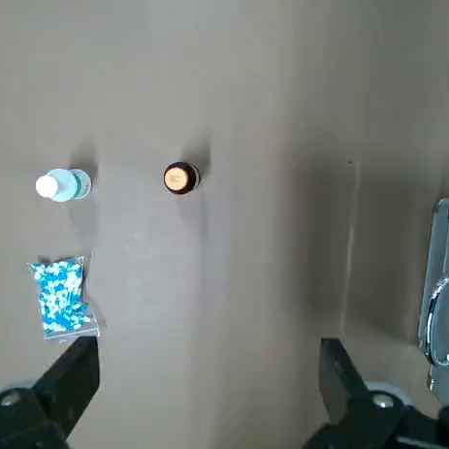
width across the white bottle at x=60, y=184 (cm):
4.4
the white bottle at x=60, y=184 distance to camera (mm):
500
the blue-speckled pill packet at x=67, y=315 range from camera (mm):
605
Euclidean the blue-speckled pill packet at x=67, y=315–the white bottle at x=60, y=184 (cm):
23.0
